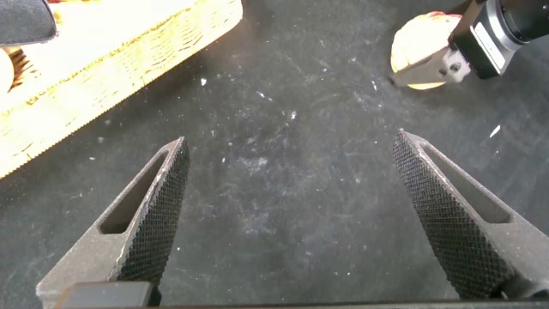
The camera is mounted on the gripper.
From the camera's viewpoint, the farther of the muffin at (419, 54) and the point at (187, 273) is the muffin at (419, 54).
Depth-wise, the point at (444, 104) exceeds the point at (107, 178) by 3.0 in.
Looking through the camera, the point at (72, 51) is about 8.3 in away.
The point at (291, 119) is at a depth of 10.5 in.
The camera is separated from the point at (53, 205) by 8.4 in.
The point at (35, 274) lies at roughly 7.9 in from the camera.
